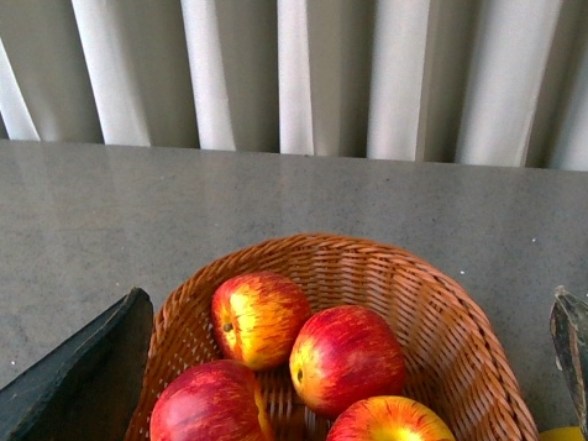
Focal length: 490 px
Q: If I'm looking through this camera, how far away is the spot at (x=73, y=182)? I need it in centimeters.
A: about 66.1 cm
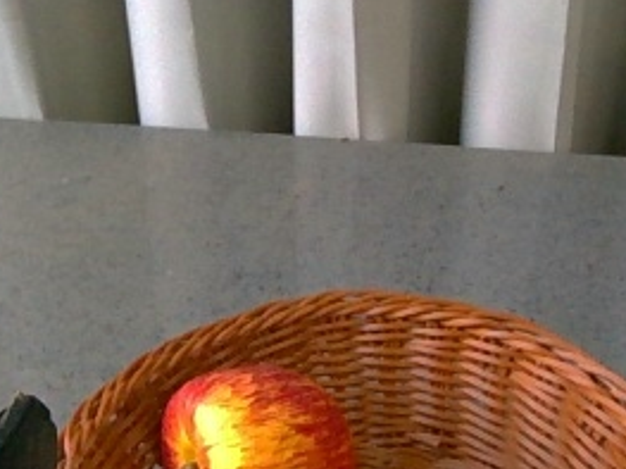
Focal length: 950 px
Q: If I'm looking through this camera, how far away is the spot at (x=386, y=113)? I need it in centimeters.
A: about 69.5 cm
